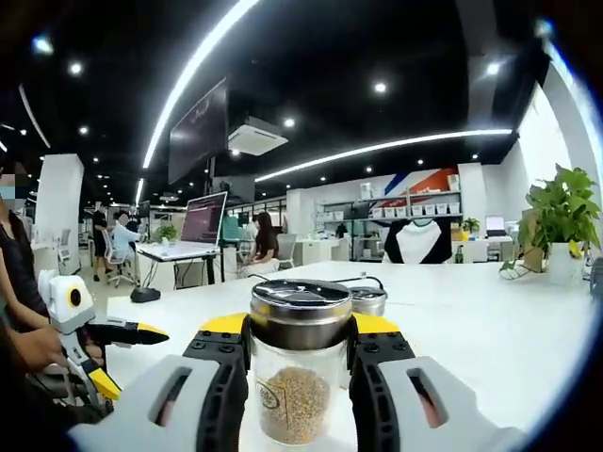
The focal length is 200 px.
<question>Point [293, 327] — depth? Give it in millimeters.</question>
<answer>78</answer>
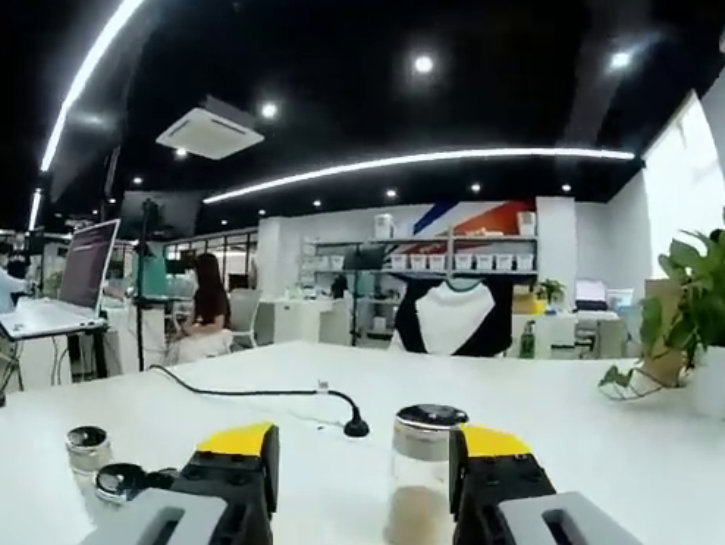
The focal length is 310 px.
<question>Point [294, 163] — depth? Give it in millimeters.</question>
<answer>4393</answer>
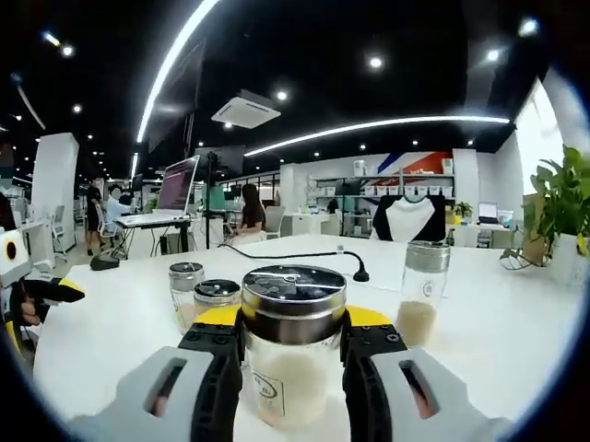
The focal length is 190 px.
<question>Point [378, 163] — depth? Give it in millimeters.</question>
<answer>5021</answer>
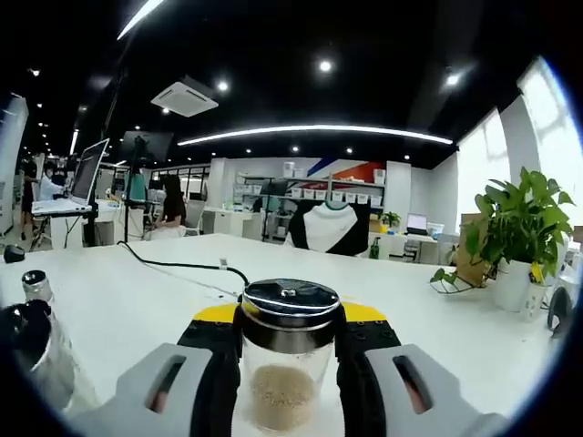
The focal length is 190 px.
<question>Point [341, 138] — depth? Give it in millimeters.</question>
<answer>4391</answer>
